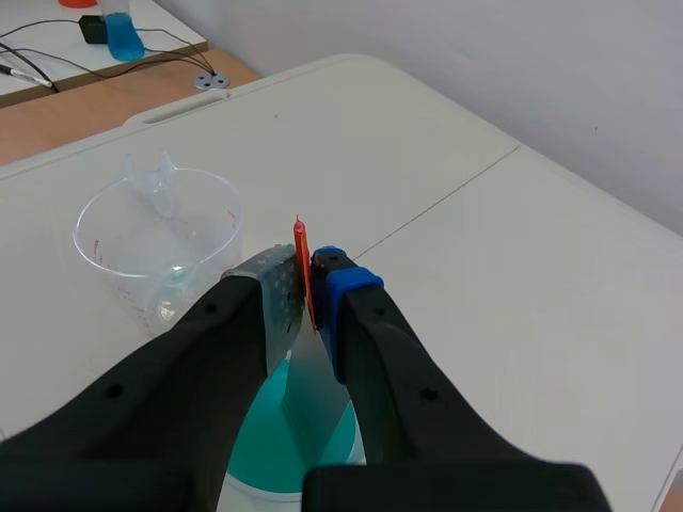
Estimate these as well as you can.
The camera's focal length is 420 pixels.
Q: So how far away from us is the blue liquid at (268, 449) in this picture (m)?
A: roughly 0.216 m
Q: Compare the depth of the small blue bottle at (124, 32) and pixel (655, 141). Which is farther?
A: the small blue bottle at (124, 32)
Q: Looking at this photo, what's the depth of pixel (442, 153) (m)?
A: roughly 0.459 m
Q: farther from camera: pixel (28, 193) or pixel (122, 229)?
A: pixel (28, 193)
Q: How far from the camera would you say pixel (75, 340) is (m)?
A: roughly 0.281 m
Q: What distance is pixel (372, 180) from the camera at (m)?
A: roughly 0.419 m
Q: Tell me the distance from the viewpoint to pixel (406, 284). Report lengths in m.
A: roughly 0.343 m
